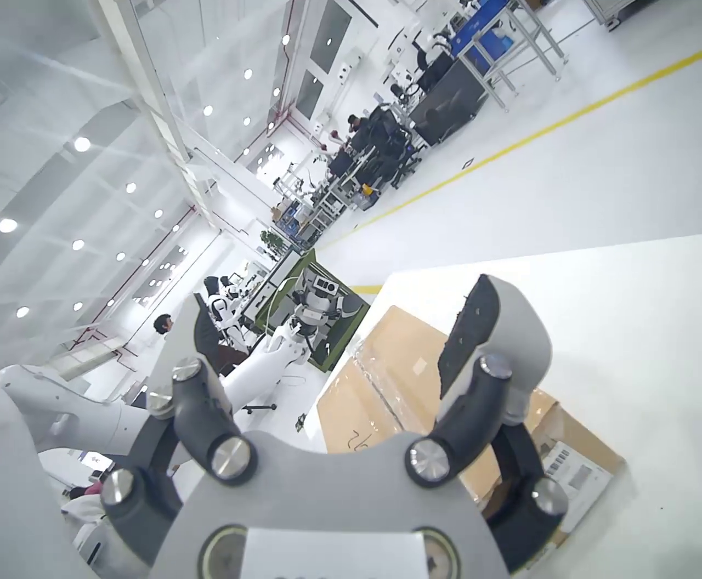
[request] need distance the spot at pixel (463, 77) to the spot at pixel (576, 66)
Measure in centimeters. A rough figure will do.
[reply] About 109 cm.
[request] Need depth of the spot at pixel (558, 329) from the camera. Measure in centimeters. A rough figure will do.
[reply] About 37 cm.
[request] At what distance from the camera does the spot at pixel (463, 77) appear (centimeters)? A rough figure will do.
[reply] About 277 cm.
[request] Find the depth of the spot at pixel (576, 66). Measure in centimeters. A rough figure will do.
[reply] About 202 cm.
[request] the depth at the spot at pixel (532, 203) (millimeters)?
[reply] About 1523 mm.
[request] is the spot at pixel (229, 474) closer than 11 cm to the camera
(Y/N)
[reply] Y.
